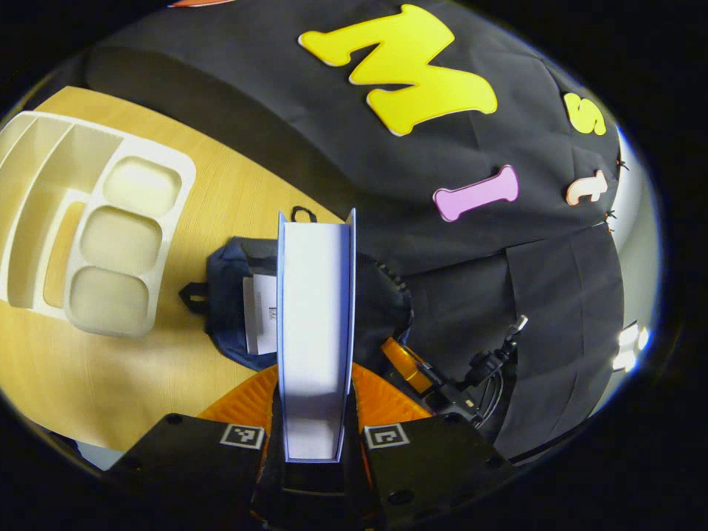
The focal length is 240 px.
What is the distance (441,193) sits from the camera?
0.621m

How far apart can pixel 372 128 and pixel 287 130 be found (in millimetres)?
188

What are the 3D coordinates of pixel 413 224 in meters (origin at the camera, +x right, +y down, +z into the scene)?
(0.204, -0.156, 0.768)

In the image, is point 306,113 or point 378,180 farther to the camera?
point 378,180

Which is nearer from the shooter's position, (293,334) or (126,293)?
(293,334)

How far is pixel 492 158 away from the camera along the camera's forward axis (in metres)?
0.492

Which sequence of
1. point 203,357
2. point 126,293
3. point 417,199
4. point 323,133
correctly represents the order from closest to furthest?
point 126,293 < point 203,357 < point 323,133 < point 417,199

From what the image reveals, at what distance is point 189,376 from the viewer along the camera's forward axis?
0.960ft

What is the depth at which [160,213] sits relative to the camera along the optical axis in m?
0.177

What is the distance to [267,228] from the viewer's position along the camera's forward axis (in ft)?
1.762

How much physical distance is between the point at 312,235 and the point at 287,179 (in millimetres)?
589

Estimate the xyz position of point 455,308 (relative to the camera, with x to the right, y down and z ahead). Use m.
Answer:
(0.432, 0.201, 0.907)

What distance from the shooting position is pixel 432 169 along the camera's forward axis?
556 millimetres

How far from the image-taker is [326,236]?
0.386 feet

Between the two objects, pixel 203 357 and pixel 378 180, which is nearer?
pixel 203 357

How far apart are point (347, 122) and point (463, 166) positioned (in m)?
0.330

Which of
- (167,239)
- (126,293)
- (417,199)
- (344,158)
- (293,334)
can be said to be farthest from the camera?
(417,199)

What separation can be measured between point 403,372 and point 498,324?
2.881 ft

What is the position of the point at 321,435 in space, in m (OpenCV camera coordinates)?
(-0.015, 0.118, 0.107)

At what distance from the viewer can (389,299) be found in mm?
331

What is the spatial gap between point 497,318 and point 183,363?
44.21 inches

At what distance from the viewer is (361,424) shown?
76 millimetres

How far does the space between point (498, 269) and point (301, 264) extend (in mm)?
927
